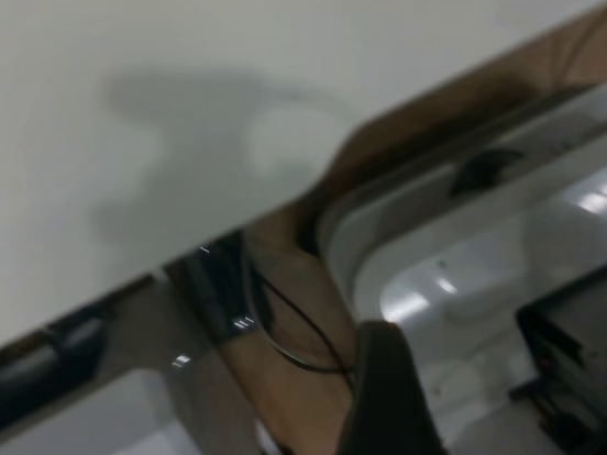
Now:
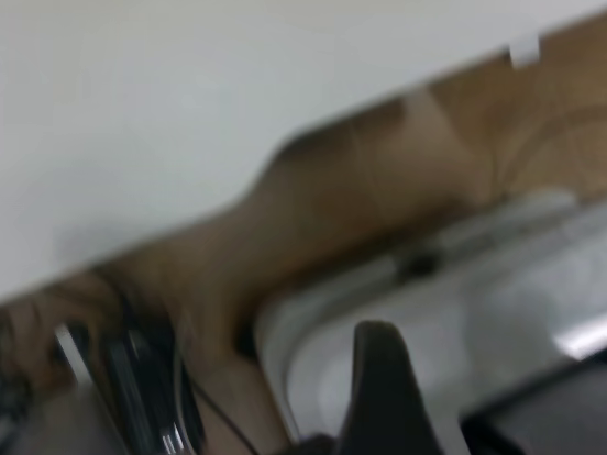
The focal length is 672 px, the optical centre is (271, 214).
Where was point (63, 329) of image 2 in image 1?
hidden
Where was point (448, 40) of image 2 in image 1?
[507, 14]
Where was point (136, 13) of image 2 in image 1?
[201, 32]
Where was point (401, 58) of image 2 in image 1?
[460, 40]
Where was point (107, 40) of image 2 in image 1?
[176, 61]
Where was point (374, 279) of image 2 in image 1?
[435, 181]
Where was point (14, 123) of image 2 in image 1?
[104, 149]
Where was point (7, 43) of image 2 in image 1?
[87, 77]
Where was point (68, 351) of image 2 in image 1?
hidden
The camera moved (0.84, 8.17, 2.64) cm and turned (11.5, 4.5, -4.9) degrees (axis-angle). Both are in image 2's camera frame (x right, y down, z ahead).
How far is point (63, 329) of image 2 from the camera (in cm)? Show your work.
In image 1: hidden, so can't triangulate
Depth by eye ≈ 130.0 cm
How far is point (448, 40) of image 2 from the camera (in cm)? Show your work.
In image 1: (507, 14)
Lens distortion: small
Corrected for the turn = (507, 14) rotated by (-11.5, -4.5, 4.9) degrees = (452, 174)
Shift in y = 174 - 40 = 134 px
Pixels from centre = 174 - 214 = -40 px
Depth = (focal length · move down - pixels from centre · move ahead) / shift = (672 · 8.17 - (-40) · 2.64) / 134 = (5490.24 - (-105.6)) / 134 = 5595.84 / 134 = 41.8 cm
